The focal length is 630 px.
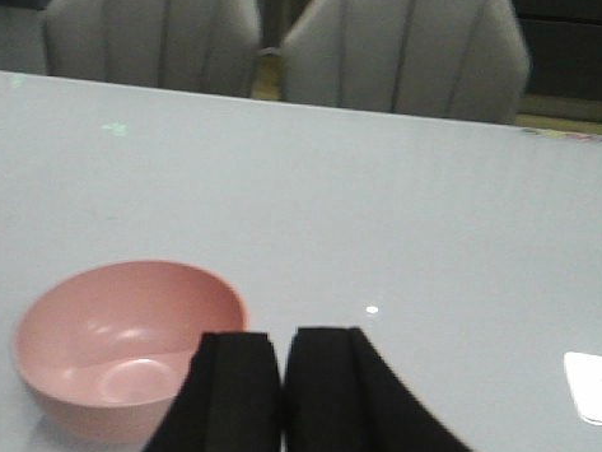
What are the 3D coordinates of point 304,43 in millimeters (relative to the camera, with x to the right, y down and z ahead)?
(8, -364, 1247)

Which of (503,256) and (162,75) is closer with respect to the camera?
(503,256)

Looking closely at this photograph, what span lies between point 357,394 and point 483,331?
1.397 ft

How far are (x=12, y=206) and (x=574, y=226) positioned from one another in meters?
0.56

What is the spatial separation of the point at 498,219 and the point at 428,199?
0.244 ft

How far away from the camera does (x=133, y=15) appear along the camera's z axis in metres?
1.38

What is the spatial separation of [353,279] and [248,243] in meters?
0.10

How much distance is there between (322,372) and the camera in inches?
3.81

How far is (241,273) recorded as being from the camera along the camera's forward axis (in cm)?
53.3

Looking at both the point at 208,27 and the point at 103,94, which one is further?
the point at 208,27

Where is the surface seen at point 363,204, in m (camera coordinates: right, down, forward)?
(0.066, -0.023, 0.665)

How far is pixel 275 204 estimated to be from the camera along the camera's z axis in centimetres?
64.9

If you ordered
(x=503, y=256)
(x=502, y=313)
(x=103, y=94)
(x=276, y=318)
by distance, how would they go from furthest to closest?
(x=103, y=94)
(x=503, y=256)
(x=502, y=313)
(x=276, y=318)

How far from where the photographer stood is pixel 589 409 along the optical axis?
17.00 inches

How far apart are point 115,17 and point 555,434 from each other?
1.27 metres

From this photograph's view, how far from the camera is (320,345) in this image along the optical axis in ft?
0.34

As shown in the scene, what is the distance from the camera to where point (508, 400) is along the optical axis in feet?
1.42

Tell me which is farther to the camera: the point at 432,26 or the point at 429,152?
the point at 432,26

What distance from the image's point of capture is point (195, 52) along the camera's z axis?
1.38 metres

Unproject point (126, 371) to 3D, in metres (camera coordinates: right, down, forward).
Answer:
(-0.112, 0.093, 0.401)

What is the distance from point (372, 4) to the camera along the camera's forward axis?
1.30m

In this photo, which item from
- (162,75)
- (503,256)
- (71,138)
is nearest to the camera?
(503,256)

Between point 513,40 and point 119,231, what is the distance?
916 mm
